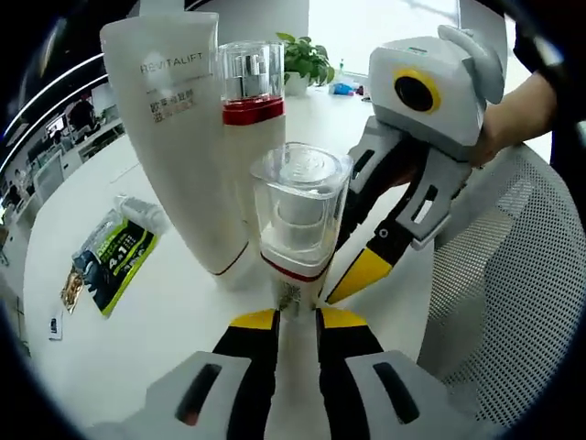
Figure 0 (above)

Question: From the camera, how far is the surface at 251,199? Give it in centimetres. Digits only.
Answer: 12.4

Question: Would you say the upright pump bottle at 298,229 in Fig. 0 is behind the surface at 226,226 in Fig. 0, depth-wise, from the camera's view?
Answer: No.

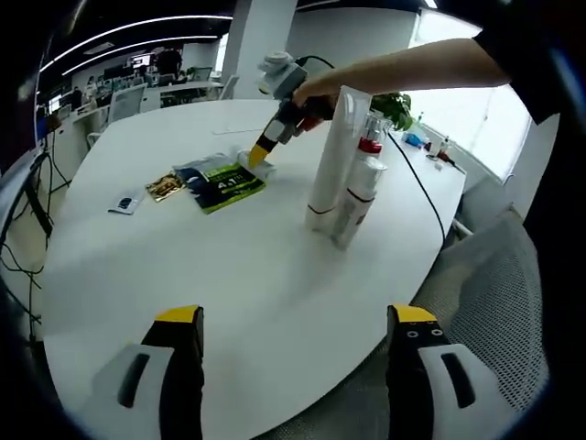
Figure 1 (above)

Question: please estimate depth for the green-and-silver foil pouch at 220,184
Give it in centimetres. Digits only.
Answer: 30.5

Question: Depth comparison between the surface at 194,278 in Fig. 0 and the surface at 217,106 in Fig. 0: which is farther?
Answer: surface at 194,278 in Fig. 0

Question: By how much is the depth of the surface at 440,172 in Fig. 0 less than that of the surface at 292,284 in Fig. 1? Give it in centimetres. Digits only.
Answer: 10.7

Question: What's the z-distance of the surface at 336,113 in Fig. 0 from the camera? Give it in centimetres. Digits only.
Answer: 57.3

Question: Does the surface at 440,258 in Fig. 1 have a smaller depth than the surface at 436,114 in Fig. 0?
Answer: No.

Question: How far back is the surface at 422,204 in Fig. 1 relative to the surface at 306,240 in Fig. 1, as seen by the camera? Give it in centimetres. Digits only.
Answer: 16.2

